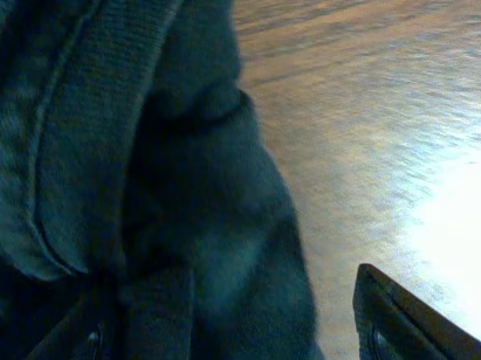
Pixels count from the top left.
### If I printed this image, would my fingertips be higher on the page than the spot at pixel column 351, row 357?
Yes.

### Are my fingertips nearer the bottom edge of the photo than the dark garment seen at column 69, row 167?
Yes.

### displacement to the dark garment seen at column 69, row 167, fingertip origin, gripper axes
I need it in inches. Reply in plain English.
In the end effector's own frame, reaching the dark garment seen at column 69, row 167 takes a move of 1.5 inches left, 1.2 inches up and 0.2 inches forward.

